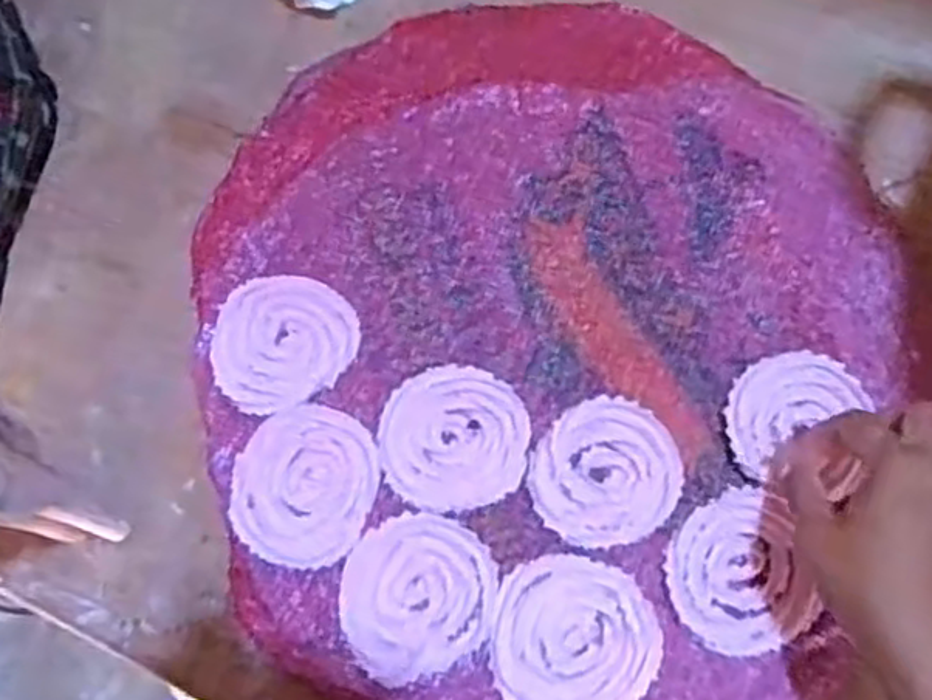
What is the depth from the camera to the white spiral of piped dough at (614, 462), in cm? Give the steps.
Edge pixels: (526, 478), (684, 477)
True size across the view ≈ 8.2 cm
Size in the image = √((684 − 526)² + (478 − 477)²) = 158 px
Focal length ≈ 970 px
Distance from the camera = focal length × true size / size in the image = 970 × 8.2 / 158 = 50.3 cm
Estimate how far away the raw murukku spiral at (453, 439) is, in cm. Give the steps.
Edge pixels: (376, 438), (530, 438)
True size across the view ≈ 8.1 cm
Size in the image = 530 − 376 = 154 px
Distance from the camera = focal length × true size / size in the image = 970 × 8.1 / 154 = 51.0 cm
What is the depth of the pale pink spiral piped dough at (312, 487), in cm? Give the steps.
Edge pixels: (303, 404), (303, 569)
True size across the view ≈ 8.6 cm
Size in the image = 569 − 404 = 165 px
Distance from the camera = focal length × true size / size in the image = 970 × 8.6 / 165 = 50.6 cm
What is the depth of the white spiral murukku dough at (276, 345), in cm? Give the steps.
Edge pixels: (209, 343), (360, 343)
True size across the view ≈ 8.2 cm
Size in the image = 360 − 209 = 151 px
Distance from the camera = focal length × true size / size in the image = 970 × 8.2 / 151 = 52.7 cm
